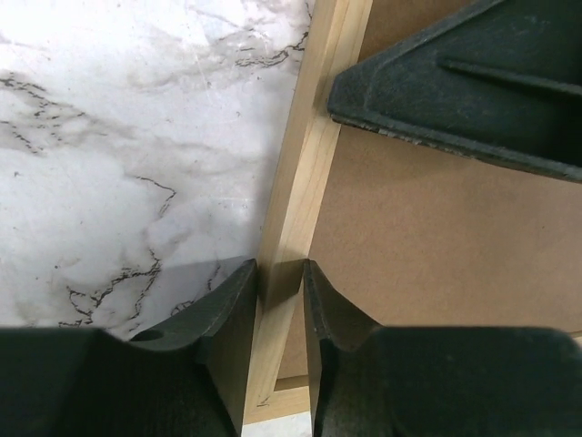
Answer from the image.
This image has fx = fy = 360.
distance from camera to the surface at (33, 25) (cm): 9.7
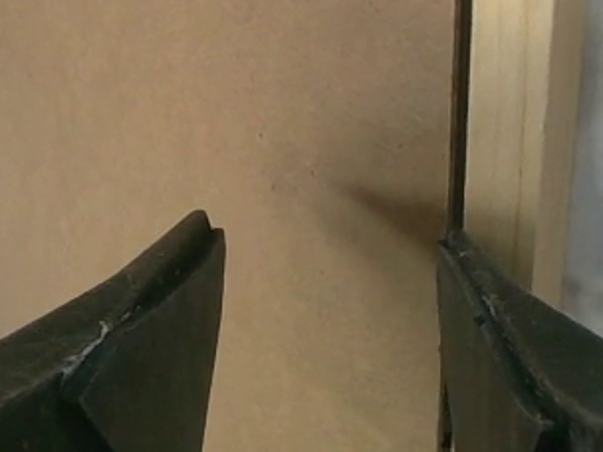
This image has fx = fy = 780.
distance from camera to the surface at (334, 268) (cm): 18.2
